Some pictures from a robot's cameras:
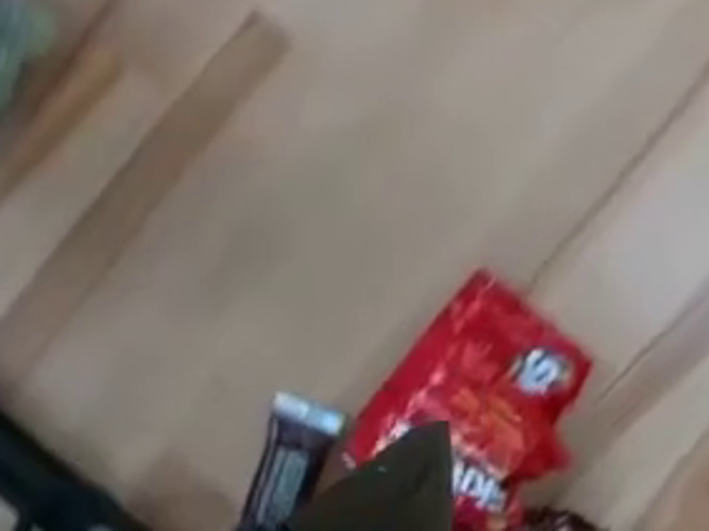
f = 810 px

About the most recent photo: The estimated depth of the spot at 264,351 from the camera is 36.5 cm.
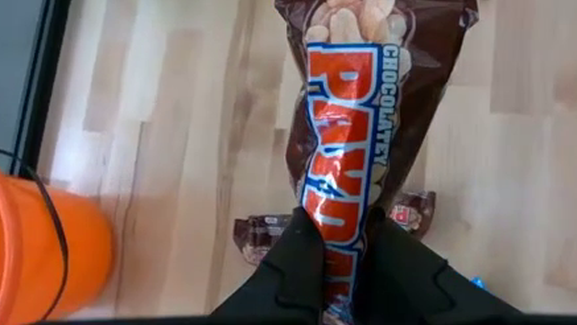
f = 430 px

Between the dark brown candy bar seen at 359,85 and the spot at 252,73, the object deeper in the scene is the spot at 252,73.
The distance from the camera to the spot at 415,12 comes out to 7.9 cm.
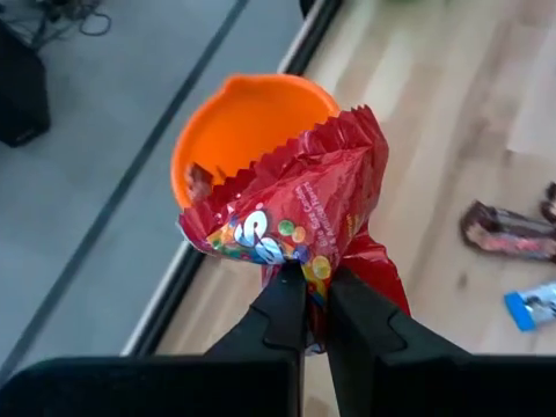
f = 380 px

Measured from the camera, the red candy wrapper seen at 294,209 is 9.8 cm away.
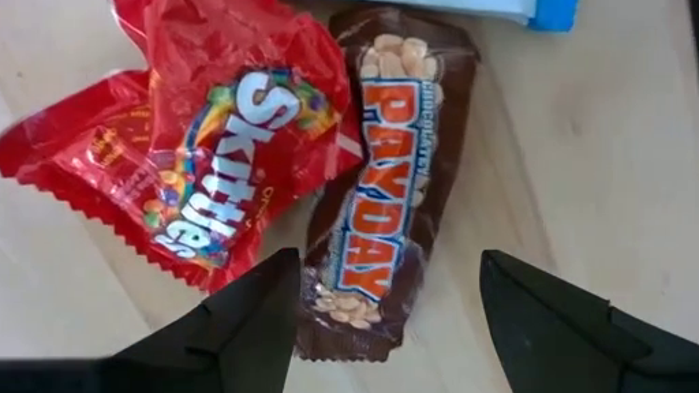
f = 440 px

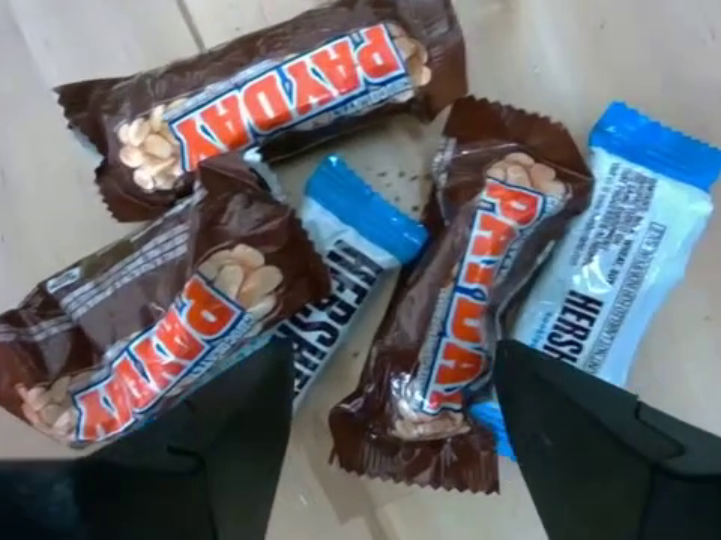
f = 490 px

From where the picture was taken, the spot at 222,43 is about 11.8 cm away.
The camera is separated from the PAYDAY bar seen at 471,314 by 10.7 cm.
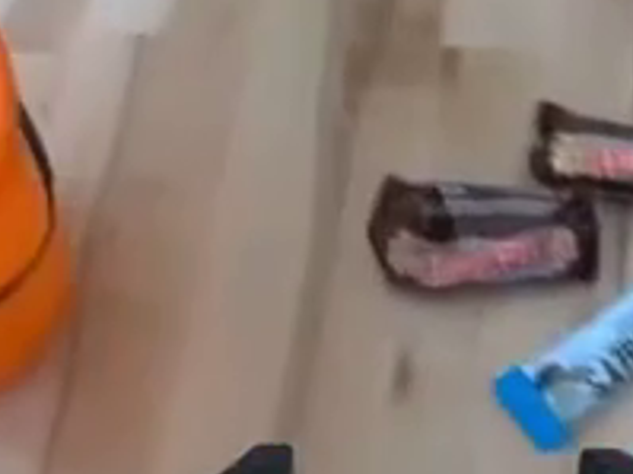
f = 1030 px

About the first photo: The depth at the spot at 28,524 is 36.3 cm.
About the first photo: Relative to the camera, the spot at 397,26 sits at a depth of 35.4 cm.
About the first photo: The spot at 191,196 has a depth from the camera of 37.1 cm.
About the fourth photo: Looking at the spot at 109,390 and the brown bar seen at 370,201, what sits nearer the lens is the spot at 109,390.
